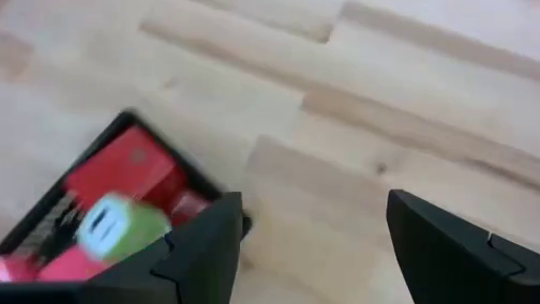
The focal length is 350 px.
please estimate depth for the spot at (286, 100)
In cm, please. 29.1 centimeters.
Tell me the distance from the viewpoint to the spot at (309, 74). In cm, please. 29.2 centimeters.
Estimate the camera's range to the spot at (495, 43). In cm, please. 27.5 centimeters.
distance from camera to the spot at (460, 267) in cm? 6.7 centimeters.
For this image, determine the depth of the spot at (378, 131). In cm, please. 27.6 centimeters.
The spot at (454, 262) or the spot at (287, 29): which one is nearer the camera? The spot at (454, 262).
Estimate how far the spot at (378, 131) lies from the spot at (495, 43) in the physical scene. In cm, please. 12.2 centimeters.
Determine the distance from the spot at (286, 100) to the spot at (460, 267). In cm, please. 23.4 centimeters.
